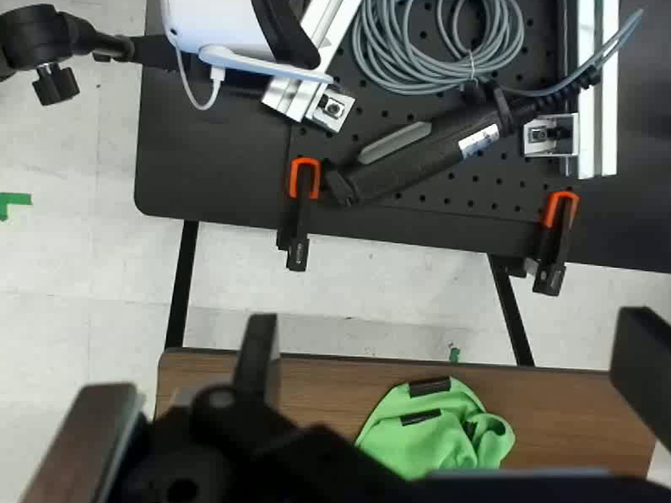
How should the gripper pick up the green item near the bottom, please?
Pinch a raised fold of the soft fabric gently and lift it slowly so it doesn't snag.
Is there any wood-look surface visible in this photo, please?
Yes, there is.
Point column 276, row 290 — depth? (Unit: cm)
146.6
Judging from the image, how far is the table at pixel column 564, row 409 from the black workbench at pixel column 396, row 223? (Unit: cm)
32.3
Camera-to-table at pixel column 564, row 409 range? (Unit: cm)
74.8
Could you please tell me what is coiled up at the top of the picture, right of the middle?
It is a coiled grey cable.
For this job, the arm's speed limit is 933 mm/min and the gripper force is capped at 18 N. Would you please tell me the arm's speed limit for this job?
The arm's speed limit is 933 mm/min.
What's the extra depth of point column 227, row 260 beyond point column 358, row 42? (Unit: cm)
86.6
